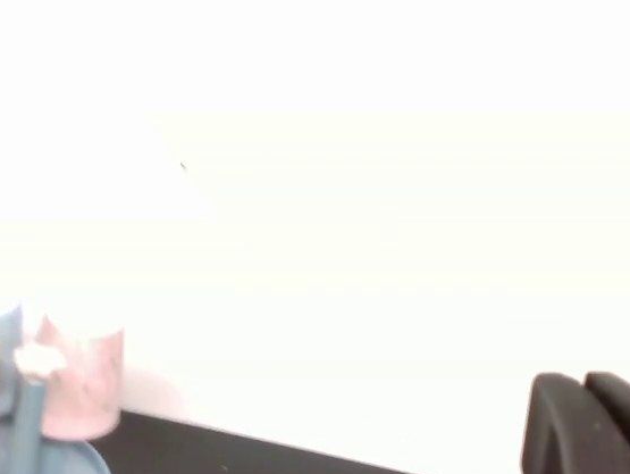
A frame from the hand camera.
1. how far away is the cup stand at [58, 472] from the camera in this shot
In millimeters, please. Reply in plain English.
The cup stand at [58, 472] sits 528mm from the camera.
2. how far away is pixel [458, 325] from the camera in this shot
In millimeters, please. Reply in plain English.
Pixel [458, 325] sits 684mm from the camera.
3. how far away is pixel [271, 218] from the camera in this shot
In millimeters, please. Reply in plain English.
Pixel [271, 218] sits 683mm from the camera.
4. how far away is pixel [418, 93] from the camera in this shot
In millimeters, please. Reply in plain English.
Pixel [418, 93] sits 656mm from the camera.
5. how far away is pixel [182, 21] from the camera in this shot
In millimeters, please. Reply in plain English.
Pixel [182, 21] sits 665mm from the camera.
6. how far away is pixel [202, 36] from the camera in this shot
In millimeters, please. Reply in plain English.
Pixel [202, 36] sits 665mm from the camera.
